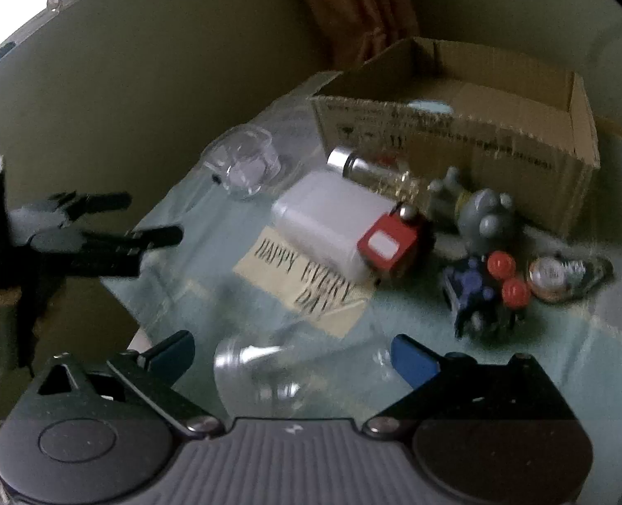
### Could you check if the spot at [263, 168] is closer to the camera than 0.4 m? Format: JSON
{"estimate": true}

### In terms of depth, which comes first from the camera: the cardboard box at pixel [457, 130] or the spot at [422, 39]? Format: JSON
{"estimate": "cardboard box at pixel [457, 130]"}

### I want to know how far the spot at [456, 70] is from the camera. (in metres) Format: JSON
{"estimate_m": 0.341}

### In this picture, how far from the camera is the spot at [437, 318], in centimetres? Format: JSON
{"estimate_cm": 18.4}

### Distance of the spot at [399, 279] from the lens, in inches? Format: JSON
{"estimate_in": 7.4}

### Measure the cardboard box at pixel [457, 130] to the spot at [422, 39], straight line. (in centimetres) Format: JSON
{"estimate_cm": 26.5}

